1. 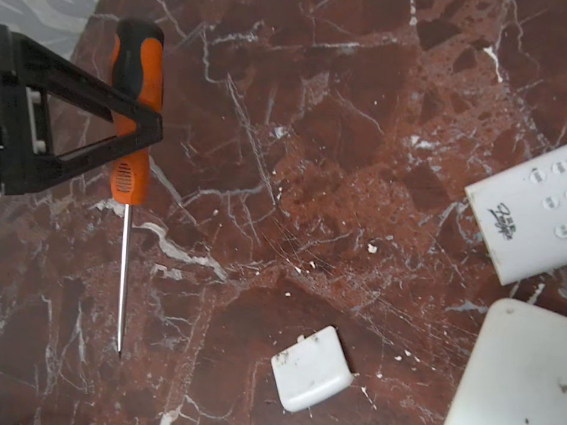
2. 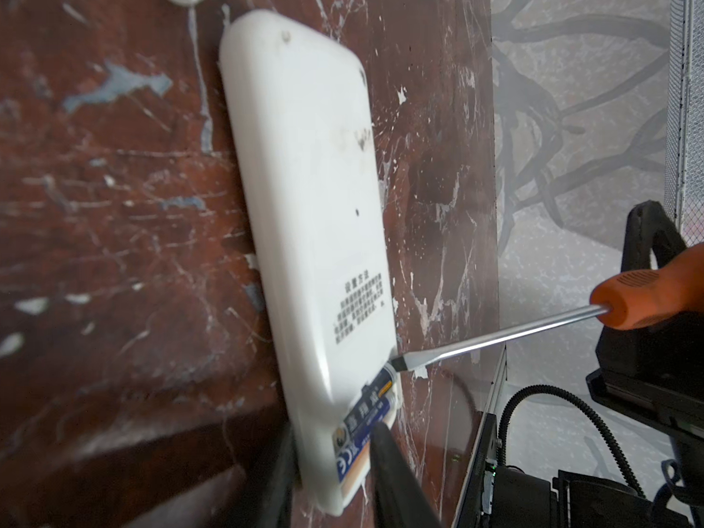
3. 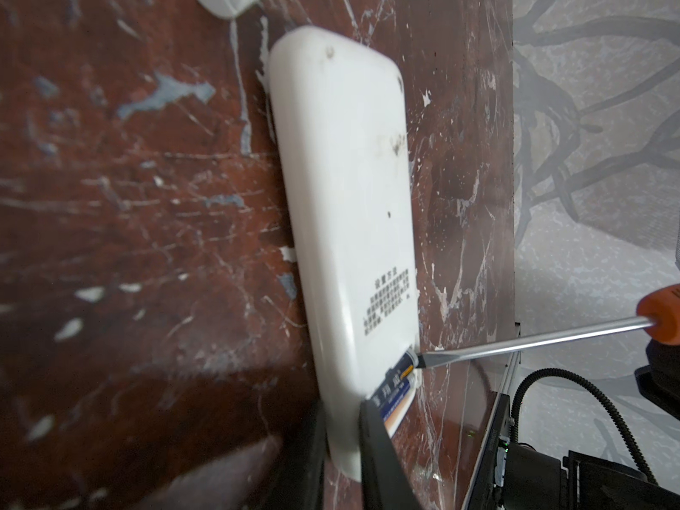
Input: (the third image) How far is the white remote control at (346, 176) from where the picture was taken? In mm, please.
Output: Around 81 millimetres.
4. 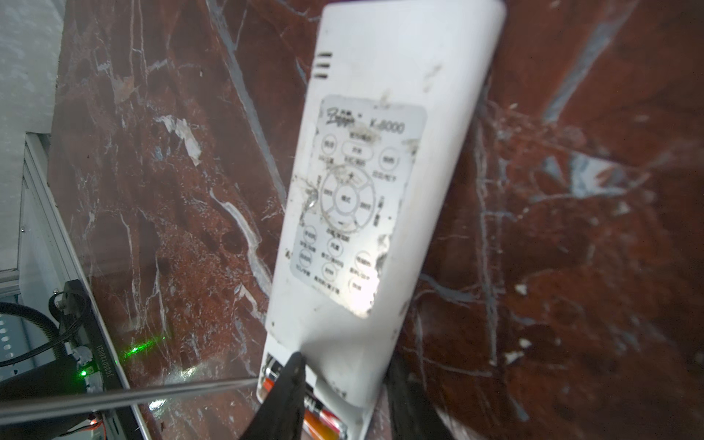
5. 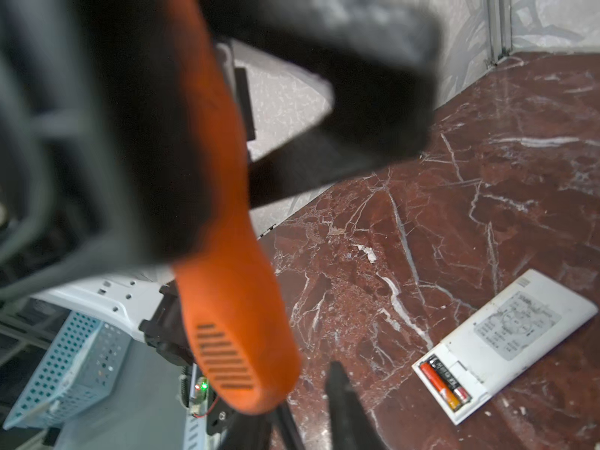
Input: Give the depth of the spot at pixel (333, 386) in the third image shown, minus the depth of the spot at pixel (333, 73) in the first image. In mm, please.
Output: -234 millimetres.
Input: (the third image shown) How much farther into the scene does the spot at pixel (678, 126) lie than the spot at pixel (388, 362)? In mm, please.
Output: Around 308 millimetres.
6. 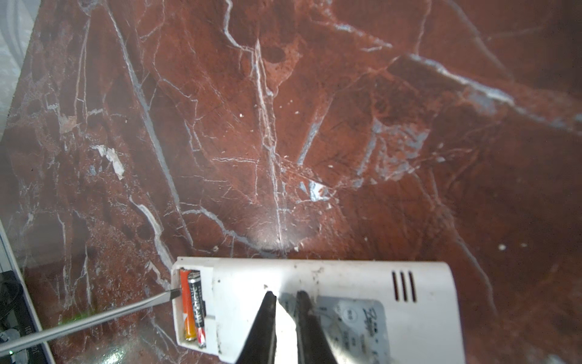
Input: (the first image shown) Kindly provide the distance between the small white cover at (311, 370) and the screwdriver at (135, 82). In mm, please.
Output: Around 190 millimetres.
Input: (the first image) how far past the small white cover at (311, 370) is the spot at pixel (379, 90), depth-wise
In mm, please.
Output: Around 54 millimetres.
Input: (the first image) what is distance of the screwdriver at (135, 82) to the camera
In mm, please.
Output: Around 246 millimetres.
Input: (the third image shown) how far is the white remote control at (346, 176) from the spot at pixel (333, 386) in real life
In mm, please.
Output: Around 59 millimetres.
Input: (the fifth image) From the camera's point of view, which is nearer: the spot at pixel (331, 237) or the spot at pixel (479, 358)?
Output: The spot at pixel (479, 358).
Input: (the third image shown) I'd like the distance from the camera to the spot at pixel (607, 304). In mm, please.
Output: Around 492 millimetres.
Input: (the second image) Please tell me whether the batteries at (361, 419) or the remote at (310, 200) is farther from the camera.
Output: The batteries.
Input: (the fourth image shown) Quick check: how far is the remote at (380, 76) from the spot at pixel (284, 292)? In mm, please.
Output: Around 77 millimetres.
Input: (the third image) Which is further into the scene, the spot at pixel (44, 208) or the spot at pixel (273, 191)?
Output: The spot at pixel (273, 191).
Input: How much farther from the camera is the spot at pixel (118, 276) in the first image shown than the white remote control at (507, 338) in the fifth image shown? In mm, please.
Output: 133 millimetres.
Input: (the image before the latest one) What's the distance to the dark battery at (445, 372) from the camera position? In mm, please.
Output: Around 247 millimetres.
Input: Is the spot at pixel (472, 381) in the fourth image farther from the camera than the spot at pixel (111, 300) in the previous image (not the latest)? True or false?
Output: False.
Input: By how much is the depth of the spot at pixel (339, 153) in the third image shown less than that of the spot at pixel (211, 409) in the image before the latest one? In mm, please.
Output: 288 millimetres.
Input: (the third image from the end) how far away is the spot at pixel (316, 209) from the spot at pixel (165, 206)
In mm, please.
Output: Around 144 millimetres.
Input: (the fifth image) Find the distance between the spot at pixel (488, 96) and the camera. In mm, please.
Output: Around 489 millimetres.
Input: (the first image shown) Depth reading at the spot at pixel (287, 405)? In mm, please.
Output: Around 241 millimetres.
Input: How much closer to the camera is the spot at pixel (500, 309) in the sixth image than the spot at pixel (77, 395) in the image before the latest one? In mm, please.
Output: 444 millimetres.
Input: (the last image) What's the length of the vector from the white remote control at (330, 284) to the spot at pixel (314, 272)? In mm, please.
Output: Around 9 millimetres.
